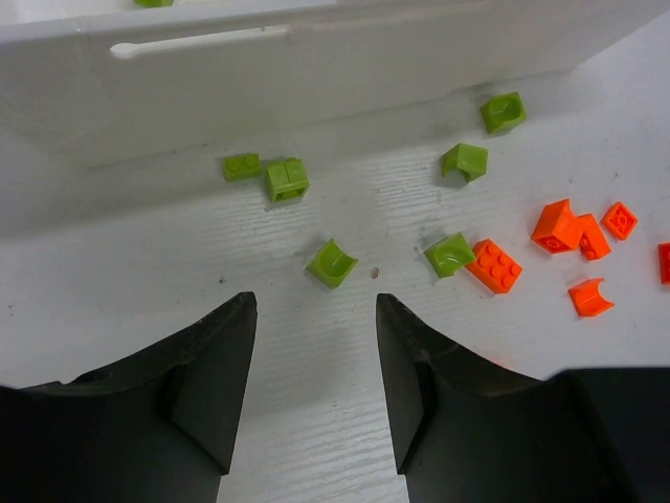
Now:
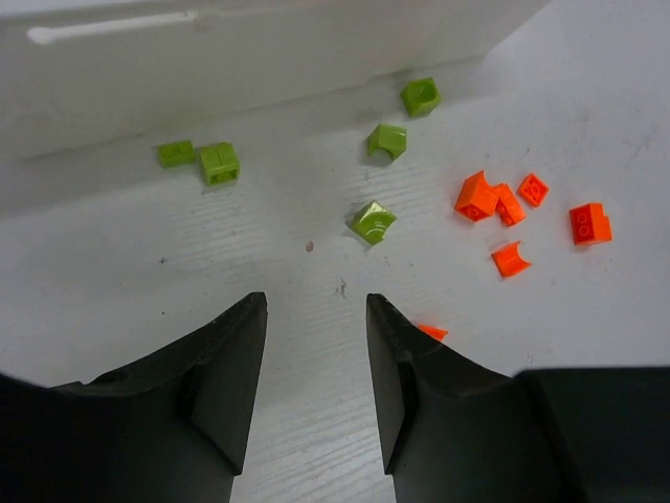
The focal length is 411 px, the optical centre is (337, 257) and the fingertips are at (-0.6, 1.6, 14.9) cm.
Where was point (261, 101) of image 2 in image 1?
[334, 113]
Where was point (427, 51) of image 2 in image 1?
[514, 65]
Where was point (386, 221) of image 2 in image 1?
[458, 249]
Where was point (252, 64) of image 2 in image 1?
[335, 78]
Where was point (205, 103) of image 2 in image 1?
[277, 115]
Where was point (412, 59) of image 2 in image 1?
[497, 72]
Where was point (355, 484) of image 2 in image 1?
out of view
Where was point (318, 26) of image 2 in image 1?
[413, 40]
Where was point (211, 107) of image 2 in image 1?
[282, 119]
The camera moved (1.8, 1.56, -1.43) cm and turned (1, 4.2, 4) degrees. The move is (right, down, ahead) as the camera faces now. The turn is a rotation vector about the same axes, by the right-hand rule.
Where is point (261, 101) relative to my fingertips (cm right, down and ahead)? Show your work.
Match in image 1: (334, 113)
Lens distortion: small
With the camera's turn undone = (334, 113) rotated by (-1, -4.2, -4) degrees = (294, 122)
Disparity in x = 294 − 261 = 33 px
Pixels from centre = 294 − 337 = -43 px
Depth = (focal length × move right − pixels from centre × move ahead) / disparity = (411 × 1.8 − (-43) × (-1.43)) / 33 = (739.8 − 61.49) / 33 = 678.31 / 33 = 20.6 cm
Right of the camera = (x − centre x) × depth / focal length = (261 − 337) × 20.6 / 411 = -3.8 cm
Down from the camera = (y − centre y) × depth / focal length = (101 − 257) × 20.6 / 411 = -7.8 cm
From the fingertips = (right, down, depth) − fingertips = (-3.8, -7.8, 20.6) − (-0.6, 1.6, 14.9) = (-3.2, -9.4, 5.7) cm
Between the fingers? no
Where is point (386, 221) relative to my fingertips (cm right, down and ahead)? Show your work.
Match in image 1: (458, 249)
Lens distortion: small
With the camera's turn undone = (458, 249) rotated by (-1, -4.2, -4) degrees = (425, 249)
Disparity in x = 425 − 386 = 39 px
Pixels from centre = 425 − 337 = 88 px
Depth = (focal length × move right − pixels from centre × move ahead) / disparity = (411 × 1.8 − 88 × (-1.43)) / 39 = (739.8 − (-125.84)) / 39 = 865.64 / 39 = 22.2 cm
Right of the camera = (x − centre x) × depth / focal length = (386 − 337) × 22.2 / 411 = 2.6 cm
Down from the camera = (y − centre y) × depth / focal length = (221 − 257) × 22.2 / 411 = -1.9 cm
From the fingertips = (right, down, depth) − fingertips = (2.6, -1.9, 22.2) − (-0.6, 1.6, 14.9) = (3.2, -3.5, 7.3) cm
Between the fingers? no
